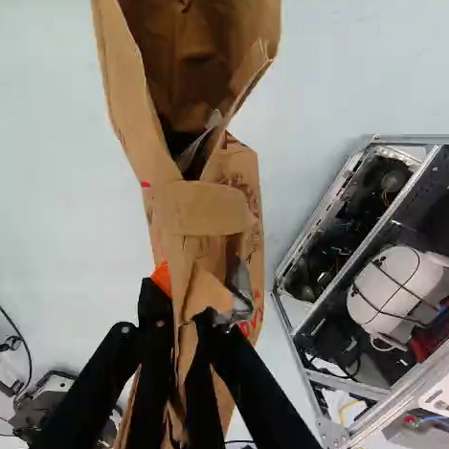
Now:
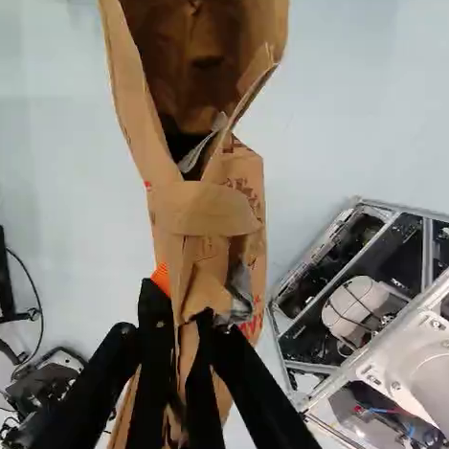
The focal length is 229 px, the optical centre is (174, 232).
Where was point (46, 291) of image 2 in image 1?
[22, 316]
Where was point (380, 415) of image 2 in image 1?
[438, 420]
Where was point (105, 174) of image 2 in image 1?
[46, 168]
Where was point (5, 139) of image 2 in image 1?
out of view
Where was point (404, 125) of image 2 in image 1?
[412, 30]
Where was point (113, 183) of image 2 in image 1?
[58, 177]
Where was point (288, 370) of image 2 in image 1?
[312, 384]
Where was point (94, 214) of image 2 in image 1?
[47, 220]
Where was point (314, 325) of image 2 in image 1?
[337, 318]
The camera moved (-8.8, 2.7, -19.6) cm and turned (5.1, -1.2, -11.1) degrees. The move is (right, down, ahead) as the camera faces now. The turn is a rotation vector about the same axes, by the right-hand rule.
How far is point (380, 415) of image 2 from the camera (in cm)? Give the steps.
Match in image 1: (438, 420)
Lens distortion: too large to triangulate
Depth ≈ 55.0 cm
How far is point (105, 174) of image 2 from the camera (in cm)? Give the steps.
Match in image 1: (46, 168)
Lens distortion: small
Corrected for the turn = (46, 168) rotated by (-5.1, 1.2, 11.1) degrees = (67, 168)
Disparity in x = 67 - 105 = -38 px
Pixels from centre = 67 - 174 = -107 px
Depth = (focal length · move right - pixels from centre · move ahead) / disparity = (229 · (-8.8) - (-107) · (-19.6)) / (-38) = (-2015.2 - 2097.2) / (-38) = -4112.4 / (-38) = 108.2 cm
